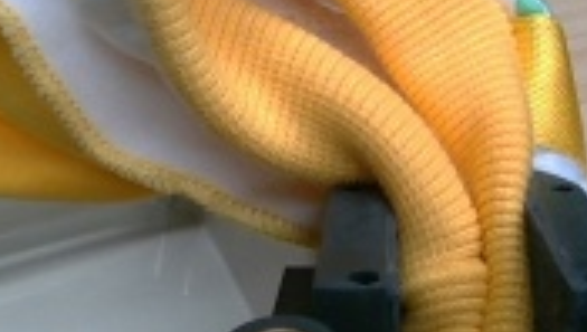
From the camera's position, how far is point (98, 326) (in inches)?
12.05

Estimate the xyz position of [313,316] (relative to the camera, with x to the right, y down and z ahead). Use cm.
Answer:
(0.2, 1.6, 7.7)

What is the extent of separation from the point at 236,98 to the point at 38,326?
0.24m

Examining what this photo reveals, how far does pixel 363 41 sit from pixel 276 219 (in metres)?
0.03

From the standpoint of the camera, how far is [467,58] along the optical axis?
9.9 centimetres

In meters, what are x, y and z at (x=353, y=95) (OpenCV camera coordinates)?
(0.008, -0.009, 0.095)

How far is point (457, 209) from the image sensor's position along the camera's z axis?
9.2cm

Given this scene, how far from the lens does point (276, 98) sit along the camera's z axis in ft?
0.32

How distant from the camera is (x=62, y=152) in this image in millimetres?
126

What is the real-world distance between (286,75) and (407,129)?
0.02 m

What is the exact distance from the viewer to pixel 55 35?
0.10 meters

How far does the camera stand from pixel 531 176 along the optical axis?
9.7cm

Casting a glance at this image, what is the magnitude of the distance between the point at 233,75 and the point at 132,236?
0.25 metres

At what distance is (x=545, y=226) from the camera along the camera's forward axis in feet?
0.28

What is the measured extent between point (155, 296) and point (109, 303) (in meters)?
0.02

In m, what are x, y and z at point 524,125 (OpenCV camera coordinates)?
(0.032, -0.005, 0.096)

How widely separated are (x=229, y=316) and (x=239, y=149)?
226 mm

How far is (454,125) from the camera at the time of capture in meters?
0.10
